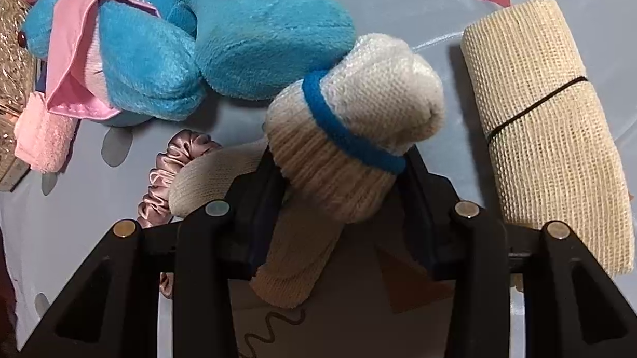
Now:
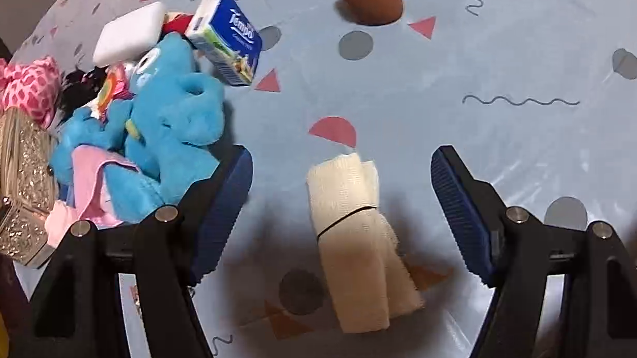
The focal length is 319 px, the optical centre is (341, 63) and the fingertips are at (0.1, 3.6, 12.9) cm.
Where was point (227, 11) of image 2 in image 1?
out of view
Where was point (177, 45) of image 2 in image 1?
out of view
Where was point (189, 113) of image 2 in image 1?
out of view
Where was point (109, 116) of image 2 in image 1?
out of view
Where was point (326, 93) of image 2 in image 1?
out of view
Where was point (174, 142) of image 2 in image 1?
out of view
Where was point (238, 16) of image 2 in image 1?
out of view
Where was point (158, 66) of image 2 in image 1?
out of view
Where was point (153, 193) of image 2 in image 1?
[183, 51]
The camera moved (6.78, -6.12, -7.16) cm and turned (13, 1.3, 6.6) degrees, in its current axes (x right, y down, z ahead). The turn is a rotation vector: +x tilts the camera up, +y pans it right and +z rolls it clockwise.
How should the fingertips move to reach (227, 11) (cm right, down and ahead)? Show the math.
Same point in image 1: out of view, so can't triangulate
Estimated depth ~ 25.4 cm
Right of the camera ~ -9.6 cm
Down from the camera ~ -4.4 cm
From the fingertips = (right, down, depth) - fingertips = (-9.6, -4.4, 25.4) - (0.1, 3.6, 12.9) = (-9.7, -8.0, 12.5) cm
Is that point where the fingertips would close? no
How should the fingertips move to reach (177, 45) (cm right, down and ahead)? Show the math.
Same point in image 1: out of view, so can't triangulate
Estimated depth ~ 26.6 cm
Right of the camera ~ -15.1 cm
Down from the camera ~ -1.7 cm
From the fingertips = (right, down, depth) - fingertips = (-15.1, -1.7, 26.6) - (0.1, 3.6, 12.9) = (-15.2, -5.3, 13.7) cm
Is that point where the fingertips would close? no
